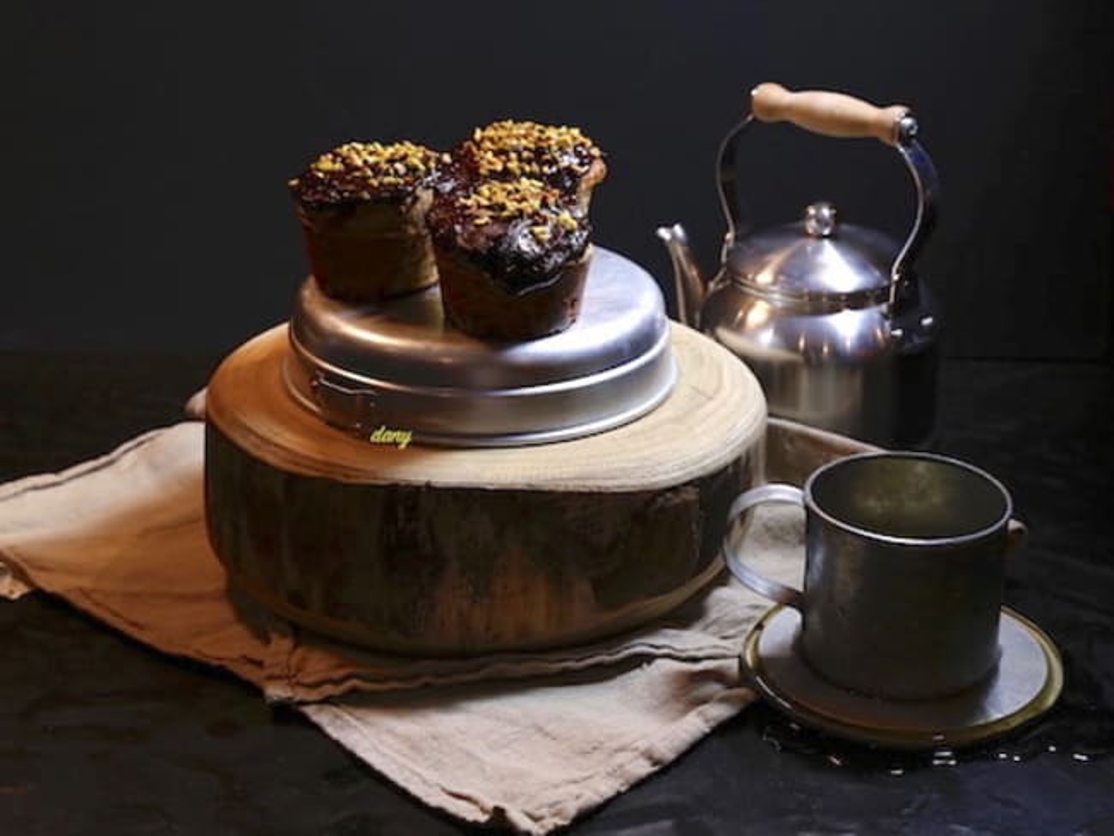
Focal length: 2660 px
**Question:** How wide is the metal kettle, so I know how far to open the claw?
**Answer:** 11.7 centimetres.

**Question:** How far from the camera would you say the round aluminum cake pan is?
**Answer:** 113.5 centimetres.

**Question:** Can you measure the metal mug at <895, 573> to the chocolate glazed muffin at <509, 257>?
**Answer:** 21.0 centimetres.

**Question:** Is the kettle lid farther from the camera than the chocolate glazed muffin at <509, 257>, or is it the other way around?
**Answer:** The kettle lid.

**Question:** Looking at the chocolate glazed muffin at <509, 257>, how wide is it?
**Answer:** 7.0 centimetres.

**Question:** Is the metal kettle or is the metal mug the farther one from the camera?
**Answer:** The metal kettle.

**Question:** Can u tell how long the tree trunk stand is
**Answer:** 23.4 centimetres.

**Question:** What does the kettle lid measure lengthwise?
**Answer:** 8.3 centimetres.

